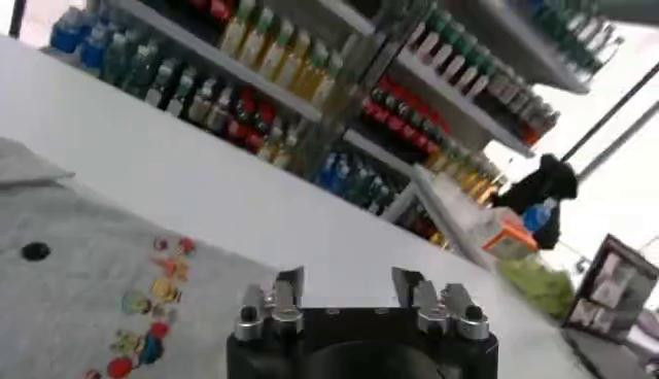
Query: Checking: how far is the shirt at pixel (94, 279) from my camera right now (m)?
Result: ~0.238 meters.
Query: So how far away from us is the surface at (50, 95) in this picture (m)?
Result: ~0.371 meters.
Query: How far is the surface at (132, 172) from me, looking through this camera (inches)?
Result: ~13.9 inches.
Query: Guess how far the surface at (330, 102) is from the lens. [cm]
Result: ~129.2 centimeters.
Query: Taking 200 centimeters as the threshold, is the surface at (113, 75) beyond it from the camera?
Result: Nope.
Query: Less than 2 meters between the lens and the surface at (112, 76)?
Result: Yep.
